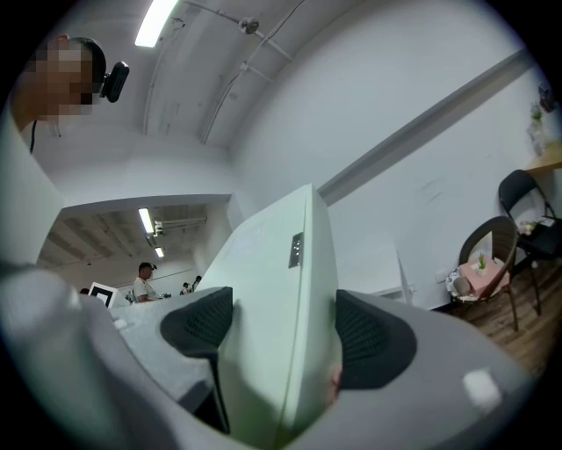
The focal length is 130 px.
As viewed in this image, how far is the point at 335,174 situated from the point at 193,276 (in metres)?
7.20

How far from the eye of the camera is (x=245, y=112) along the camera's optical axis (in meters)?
1.68

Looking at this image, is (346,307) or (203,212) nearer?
(346,307)

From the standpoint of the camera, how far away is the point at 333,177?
1.04 metres

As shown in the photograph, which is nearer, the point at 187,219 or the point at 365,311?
the point at 365,311

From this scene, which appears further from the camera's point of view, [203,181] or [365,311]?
[203,181]

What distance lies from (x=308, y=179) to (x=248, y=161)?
1096mm

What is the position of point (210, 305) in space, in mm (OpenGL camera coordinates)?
(-43, -48, -66)

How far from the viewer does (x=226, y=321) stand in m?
0.08

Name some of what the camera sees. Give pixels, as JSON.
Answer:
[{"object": "panel", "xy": [272, 316]}, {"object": "label", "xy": [297, 250]}, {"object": "chair", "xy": [496, 253]}]

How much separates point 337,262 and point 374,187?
79.6cm

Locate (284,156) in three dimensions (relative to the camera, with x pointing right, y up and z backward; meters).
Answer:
(0.036, 0.750, -1.354)

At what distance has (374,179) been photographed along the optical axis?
3.162 feet

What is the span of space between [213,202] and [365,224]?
77.16 inches

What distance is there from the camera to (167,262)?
4.94 metres

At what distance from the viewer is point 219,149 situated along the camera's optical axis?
208.7 centimetres

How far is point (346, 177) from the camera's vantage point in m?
1.13

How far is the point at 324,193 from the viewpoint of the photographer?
130.1 cm
